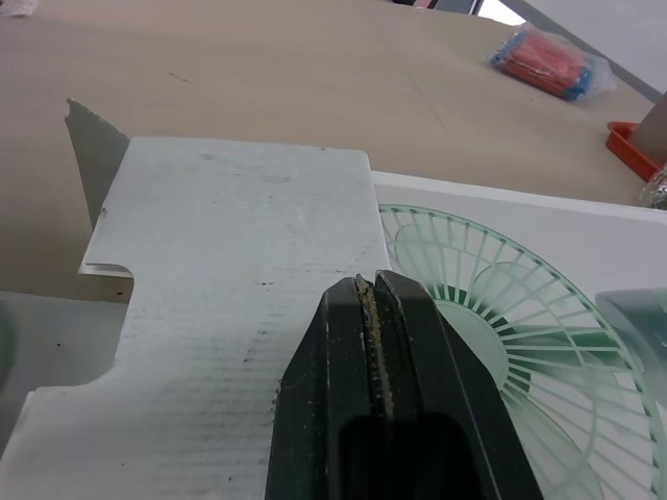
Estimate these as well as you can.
Q1. Ranking the surface at (265, 335) and the surface at (565, 211) by distance from the camera, which comes out farther?
A1. The surface at (565, 211).

Q2. Ranking the surface at (491, 258) and the surface at (117, 264) by distance from the camera, which comes out farther?
A2. The surface at (491, 258).

Q3. Ranking the surface at (205, 363) and the surface at (213, 226) by distance from the camera, which comes out farther?
A3. The surface at (213, 226).

Q4. Find out if the surface at (171, 216) is farther than 20 centimetres from the camera
Yes or no?
A4. No.

Q5. Can you estimate how far the surface at (171, 216) is from the surface at (205, 363)? Roughly is fine. Write numbers in words.
A5. Five centimetres.

